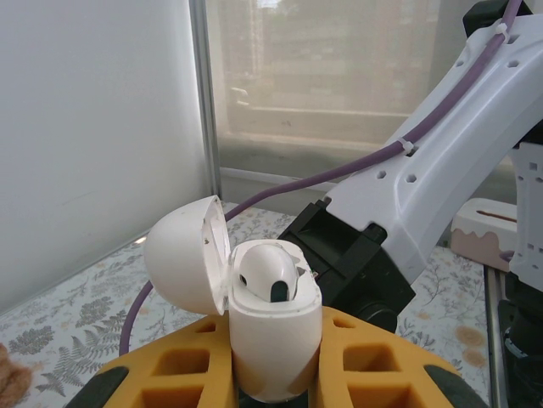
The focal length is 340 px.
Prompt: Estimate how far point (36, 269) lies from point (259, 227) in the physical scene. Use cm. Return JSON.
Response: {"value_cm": 47}

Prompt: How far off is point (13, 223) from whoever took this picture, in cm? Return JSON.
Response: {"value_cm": 61}

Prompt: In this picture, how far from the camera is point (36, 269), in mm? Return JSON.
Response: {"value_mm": 658}

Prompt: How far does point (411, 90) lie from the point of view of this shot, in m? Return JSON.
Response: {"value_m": 0.74}

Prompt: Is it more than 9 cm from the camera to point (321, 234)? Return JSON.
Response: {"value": true}

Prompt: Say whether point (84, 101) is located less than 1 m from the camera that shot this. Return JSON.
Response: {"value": true}

